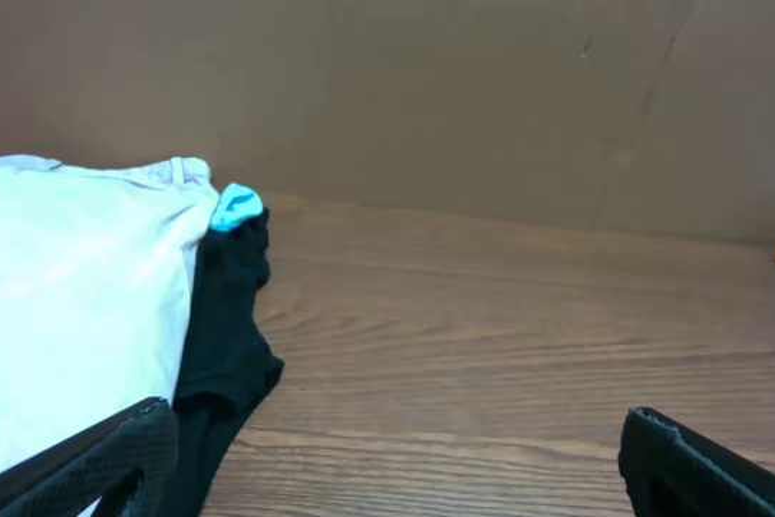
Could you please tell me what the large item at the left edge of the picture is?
A white garment
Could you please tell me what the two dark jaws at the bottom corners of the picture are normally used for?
They are used for gripping and picking up objects.
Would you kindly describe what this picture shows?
A white garment and a black garment lie at the left of a brown wood-grain surface, with a small bright blue piece beside them and two dark gripper fingers at the bottom corners.
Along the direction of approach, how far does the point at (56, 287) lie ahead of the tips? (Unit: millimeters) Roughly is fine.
About 189 mm
